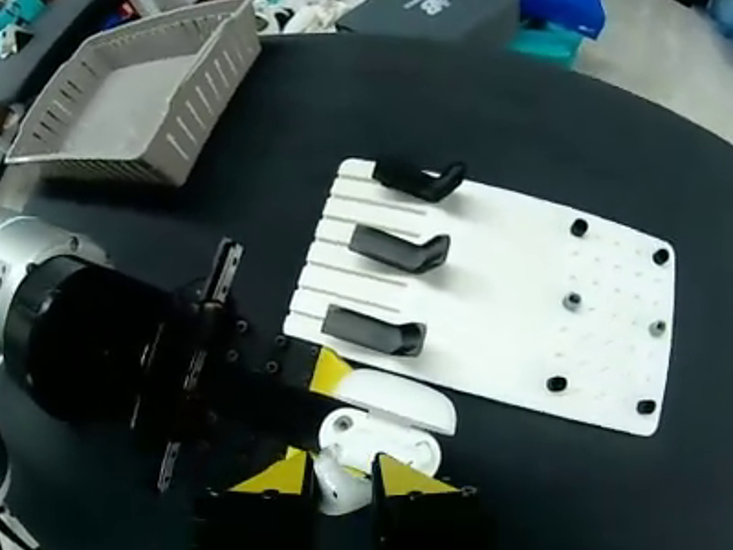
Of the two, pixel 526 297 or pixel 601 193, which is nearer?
pixel 526 297

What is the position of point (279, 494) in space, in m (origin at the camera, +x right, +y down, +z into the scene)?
(-0.021, 0.055, 0.084)

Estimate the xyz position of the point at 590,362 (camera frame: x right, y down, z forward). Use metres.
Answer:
(0.163, 0.059, 0.241)

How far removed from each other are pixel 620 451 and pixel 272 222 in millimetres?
338

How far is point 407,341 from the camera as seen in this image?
23.7cm

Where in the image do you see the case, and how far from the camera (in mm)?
(378, 440), 142 mm

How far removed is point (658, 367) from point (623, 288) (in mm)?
68

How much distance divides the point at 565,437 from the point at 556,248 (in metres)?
0.140

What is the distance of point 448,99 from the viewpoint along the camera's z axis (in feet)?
1.120

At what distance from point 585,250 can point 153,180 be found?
40.1cm

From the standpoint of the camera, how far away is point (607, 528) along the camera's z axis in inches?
7.98

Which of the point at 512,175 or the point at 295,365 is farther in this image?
the point at 512,175

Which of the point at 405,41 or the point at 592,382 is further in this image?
the point at 405,41

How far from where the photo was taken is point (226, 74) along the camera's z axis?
14.34 inches

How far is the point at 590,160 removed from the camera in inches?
11.82

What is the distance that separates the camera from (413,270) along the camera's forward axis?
0.267 meters

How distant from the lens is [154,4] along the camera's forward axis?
98.9cm

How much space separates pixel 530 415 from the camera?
24.3 cm
